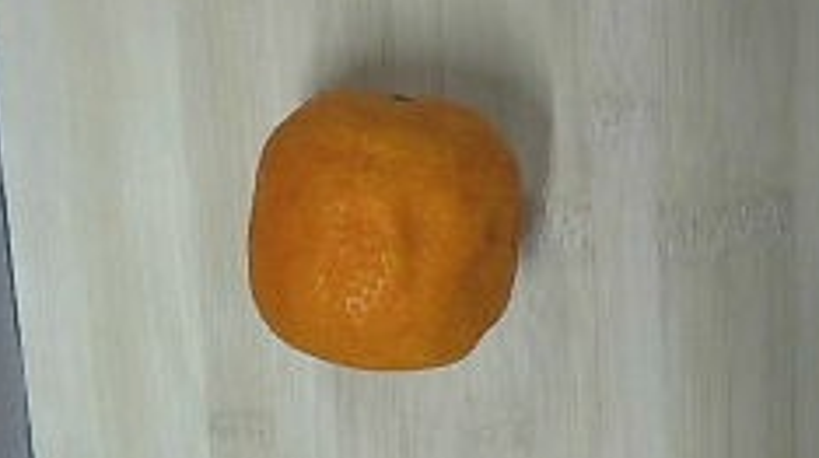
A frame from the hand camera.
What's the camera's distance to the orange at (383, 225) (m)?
0.398 metres

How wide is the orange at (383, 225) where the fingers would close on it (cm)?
6.9 centimetres

